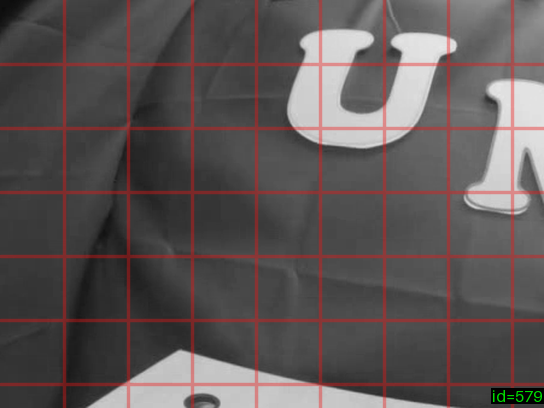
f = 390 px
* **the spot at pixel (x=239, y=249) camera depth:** 88.9 cm
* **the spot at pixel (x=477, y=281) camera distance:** 65.3 cm
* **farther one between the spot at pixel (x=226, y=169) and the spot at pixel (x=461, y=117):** The spot at pixel (x=226, y=169)
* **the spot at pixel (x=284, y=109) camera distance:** 93.5 cm
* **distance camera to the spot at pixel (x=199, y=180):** 97.7 cm
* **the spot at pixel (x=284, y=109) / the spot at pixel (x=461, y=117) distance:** 41.5 cm
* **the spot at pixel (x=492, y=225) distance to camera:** 66.4 cm
